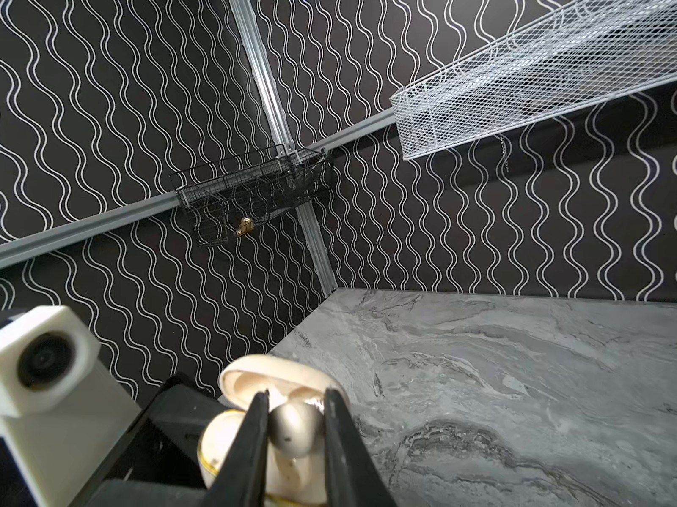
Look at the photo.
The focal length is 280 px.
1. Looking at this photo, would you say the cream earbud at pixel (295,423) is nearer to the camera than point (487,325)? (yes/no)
Yes
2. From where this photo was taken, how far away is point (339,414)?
8.2 centimeters
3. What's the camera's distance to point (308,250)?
89.3 centimeters
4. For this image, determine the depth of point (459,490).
32.8 centimeters
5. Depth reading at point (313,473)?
8.9 centimeters
